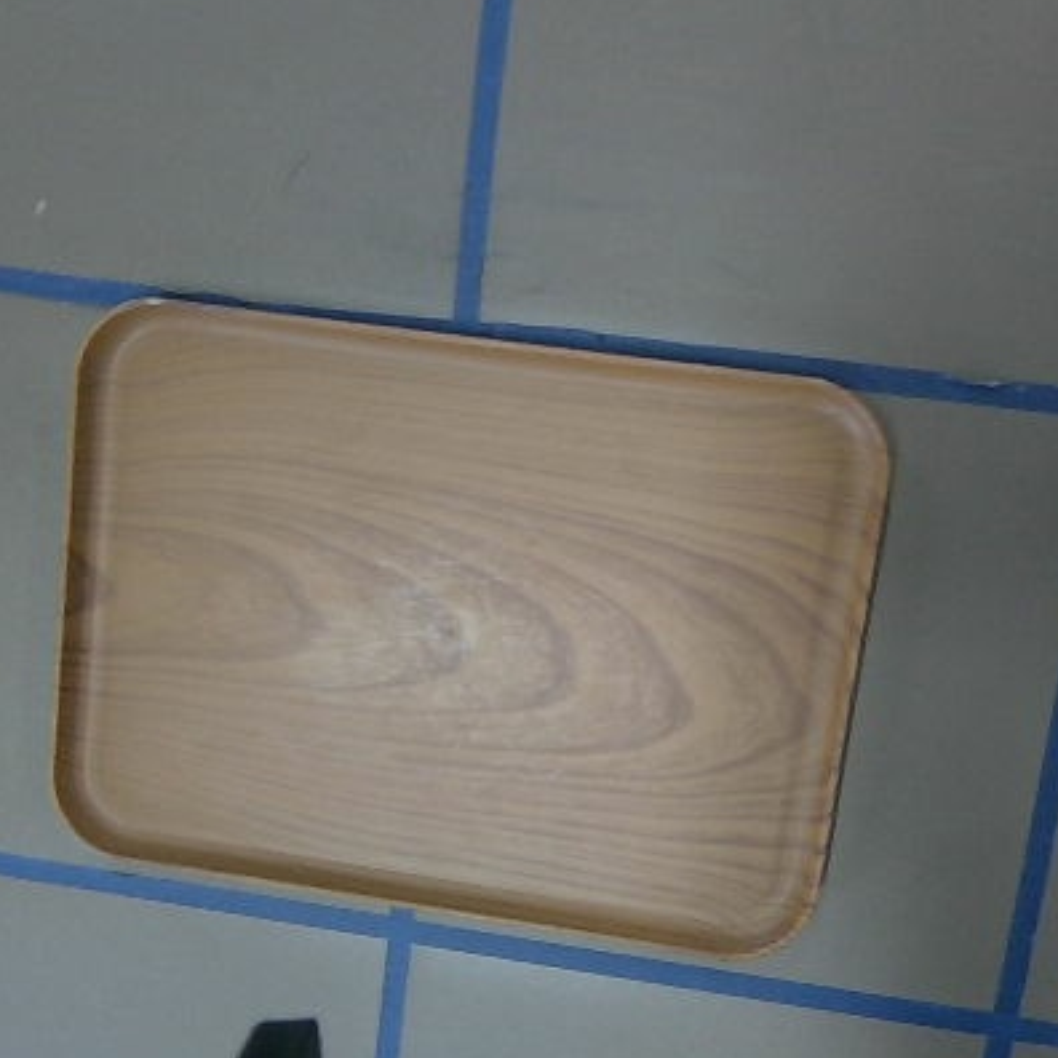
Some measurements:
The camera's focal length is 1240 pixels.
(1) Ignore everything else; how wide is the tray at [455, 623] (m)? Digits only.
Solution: 0.312
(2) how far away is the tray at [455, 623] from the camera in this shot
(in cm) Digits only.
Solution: 48.3
